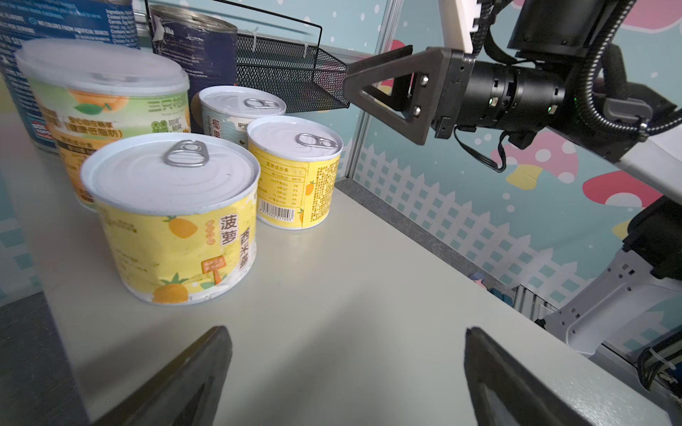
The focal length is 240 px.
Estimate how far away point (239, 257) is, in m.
0.138
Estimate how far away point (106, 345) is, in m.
0.108
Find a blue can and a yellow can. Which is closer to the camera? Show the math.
Blue can: at (86, 20), depth ≈ 16.0 cm
Yellow can: at (171, 187), depth ≈ 11.2 cm
Compare the depths: 11.2 < 16.0
Closer: yellow can
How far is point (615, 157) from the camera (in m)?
0.222
